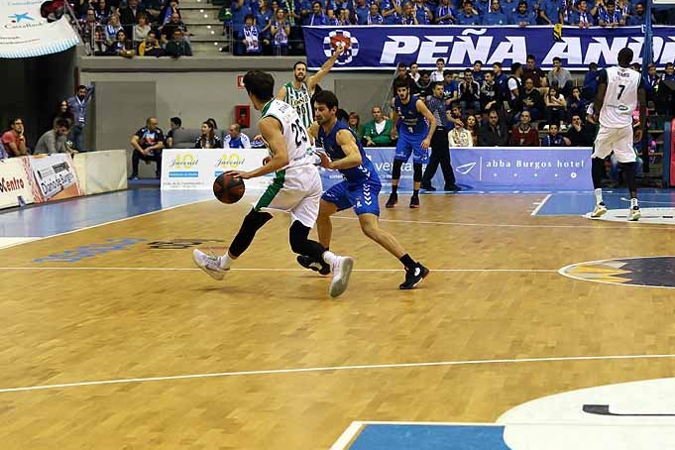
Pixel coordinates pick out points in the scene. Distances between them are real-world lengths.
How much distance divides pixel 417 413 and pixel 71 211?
13988 mm

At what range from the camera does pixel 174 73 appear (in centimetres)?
2890

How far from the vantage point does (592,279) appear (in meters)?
10.9

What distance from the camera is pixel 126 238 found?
1527 cm

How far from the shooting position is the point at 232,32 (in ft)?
95.8

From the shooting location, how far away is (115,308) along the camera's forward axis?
977cm

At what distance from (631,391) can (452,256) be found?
21.4ft

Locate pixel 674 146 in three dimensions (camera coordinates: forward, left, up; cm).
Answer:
(2398, -638, 149)

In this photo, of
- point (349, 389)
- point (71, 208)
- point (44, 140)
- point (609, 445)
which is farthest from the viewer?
point (44, 140)

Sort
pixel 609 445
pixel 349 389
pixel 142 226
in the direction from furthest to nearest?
1. pixel 142 226
2. pixel 349 389
3. pixel 609 445

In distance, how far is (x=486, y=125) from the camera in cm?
2512

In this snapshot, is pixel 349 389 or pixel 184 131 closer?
pixel 349 389

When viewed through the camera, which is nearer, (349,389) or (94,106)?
(349,389)

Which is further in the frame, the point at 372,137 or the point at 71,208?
the point at 372,137

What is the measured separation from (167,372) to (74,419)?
3.81ft

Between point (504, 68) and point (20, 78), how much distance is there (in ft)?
38.7

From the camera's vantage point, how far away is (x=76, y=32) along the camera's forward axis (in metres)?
28.6

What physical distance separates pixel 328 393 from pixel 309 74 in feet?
66.4

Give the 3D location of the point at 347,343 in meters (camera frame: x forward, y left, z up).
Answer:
(8.09, -0.06, -0.75)

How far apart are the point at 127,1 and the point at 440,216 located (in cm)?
1399

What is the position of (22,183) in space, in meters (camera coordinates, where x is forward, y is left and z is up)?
(20.49, 4.97, 0.65)

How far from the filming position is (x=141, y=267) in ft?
40.9

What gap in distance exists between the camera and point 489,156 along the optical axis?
2425cm
